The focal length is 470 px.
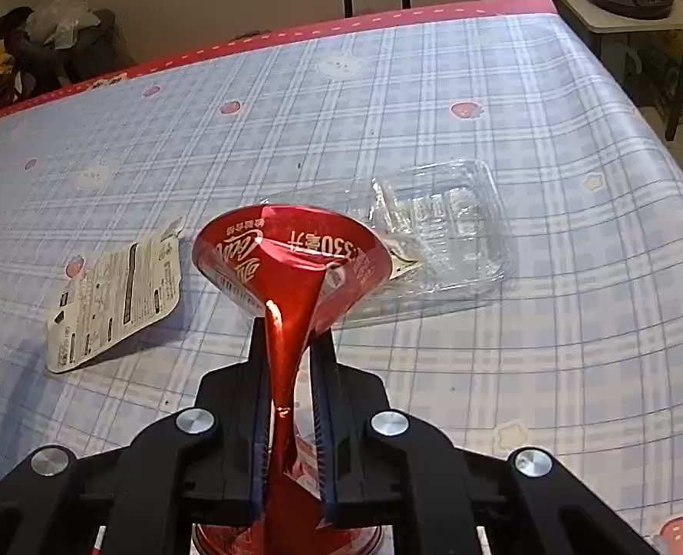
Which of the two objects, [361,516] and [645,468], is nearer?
[361,516]

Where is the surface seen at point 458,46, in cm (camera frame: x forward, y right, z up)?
(45.8, 13.3, 24.4)

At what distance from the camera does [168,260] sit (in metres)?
0.33

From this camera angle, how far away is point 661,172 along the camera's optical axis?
10.46 inches

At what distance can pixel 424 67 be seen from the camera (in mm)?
450

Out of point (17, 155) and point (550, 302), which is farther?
point (17, 155)

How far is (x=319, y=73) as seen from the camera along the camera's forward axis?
0.49 m

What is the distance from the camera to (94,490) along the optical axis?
66 mm

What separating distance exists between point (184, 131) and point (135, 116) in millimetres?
121

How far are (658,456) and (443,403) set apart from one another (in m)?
0.13

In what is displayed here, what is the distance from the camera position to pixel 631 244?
26.0 centimetres

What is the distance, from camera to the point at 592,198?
297 millimetres

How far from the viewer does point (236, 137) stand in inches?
18.30

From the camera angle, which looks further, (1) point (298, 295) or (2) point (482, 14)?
(2) point (482, 14)

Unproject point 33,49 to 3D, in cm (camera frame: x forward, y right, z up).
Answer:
(101.2, -86.8, 62.5)

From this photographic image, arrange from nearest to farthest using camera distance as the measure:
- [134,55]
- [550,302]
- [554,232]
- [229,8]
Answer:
1. [550,302]
2. [554,232]
3. [229,8]
4. [134,55]

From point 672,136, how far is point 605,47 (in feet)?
1.22

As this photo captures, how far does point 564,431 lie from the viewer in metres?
0.23

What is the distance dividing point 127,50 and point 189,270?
4.375 ft

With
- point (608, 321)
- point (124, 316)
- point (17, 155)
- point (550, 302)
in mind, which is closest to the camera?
point (608, 321)

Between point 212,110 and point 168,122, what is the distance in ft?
0.20

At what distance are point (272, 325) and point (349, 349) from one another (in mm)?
212

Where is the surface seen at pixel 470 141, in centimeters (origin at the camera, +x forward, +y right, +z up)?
(37.2, 10.9, 11.0)
